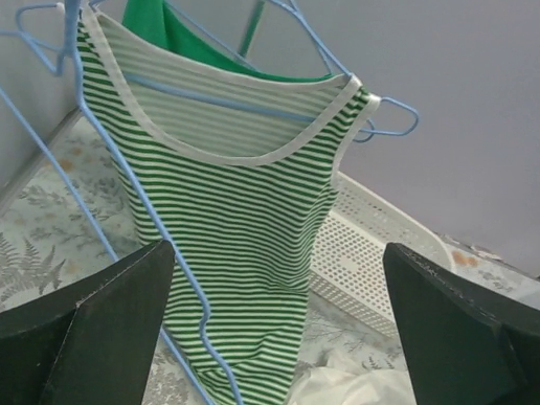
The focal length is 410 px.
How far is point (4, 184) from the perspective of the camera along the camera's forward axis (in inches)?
26.31

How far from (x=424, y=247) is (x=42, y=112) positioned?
75.3 cm

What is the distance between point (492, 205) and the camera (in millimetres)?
883

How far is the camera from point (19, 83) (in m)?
0.60

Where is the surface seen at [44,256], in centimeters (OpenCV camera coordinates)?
(-32.8, 7.9, 60.3)

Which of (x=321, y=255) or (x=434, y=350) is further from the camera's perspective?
(x=321, y=255)

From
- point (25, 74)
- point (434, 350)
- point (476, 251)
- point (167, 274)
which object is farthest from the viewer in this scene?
point (476, 251)

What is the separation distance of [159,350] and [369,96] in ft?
1.47

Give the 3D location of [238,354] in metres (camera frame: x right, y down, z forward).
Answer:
(-0.044, 0.209, 0.567)

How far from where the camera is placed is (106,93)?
1.335 ft

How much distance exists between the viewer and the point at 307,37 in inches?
27.10

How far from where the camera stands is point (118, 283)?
0.341ft

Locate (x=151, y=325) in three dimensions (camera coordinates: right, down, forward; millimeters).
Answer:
(-37, 39, 129)

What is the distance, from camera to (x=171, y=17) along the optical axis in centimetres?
47.0

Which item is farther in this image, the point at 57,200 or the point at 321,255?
the point at 321,255

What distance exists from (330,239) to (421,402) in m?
0.70

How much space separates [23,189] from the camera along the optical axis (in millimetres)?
652

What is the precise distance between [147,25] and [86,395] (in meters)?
0.47

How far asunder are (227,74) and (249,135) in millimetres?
68

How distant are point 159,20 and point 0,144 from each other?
0.34 metres

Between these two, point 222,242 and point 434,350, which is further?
point 222,242

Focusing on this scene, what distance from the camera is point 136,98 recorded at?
0.41 meters

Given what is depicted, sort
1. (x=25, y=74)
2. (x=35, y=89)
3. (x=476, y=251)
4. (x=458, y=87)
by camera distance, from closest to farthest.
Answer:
(x=25, y=74) → (x=35, y=89) → (x=458, y=87) → (x=476, y=251)
